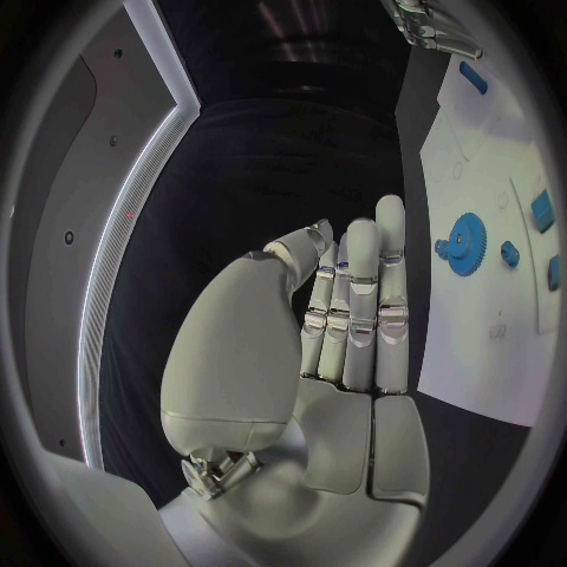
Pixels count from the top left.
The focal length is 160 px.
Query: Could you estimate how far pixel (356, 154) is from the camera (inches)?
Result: Pixel (356, 154) appears at a camera distance of 26.1 inches.
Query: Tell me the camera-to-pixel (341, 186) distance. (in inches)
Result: The camera is separated from pixel (341, 186) by 25.6 inches.
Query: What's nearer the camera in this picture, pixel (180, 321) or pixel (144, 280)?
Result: Looking at pixel (180, 321) and pixel (144, 280), the camera sits closer to pixel (180, 321).
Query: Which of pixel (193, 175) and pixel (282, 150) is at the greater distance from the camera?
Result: Checking pixel (193, 175) against pixel (282, 150), the farther from the camera turns out to be pixel (193, 175).
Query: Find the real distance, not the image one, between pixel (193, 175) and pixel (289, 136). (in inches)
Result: Straight-line distance, pixel (193, 175) to pixel (289, 136): 26.5 inches.
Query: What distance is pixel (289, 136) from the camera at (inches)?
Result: Pixel (289, 136) is at a depth of 30.5 inches.
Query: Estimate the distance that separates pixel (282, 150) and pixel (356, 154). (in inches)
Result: A string stretched from pixel (282, 150) to pixel (356, 154) would measure 15.3 inches.
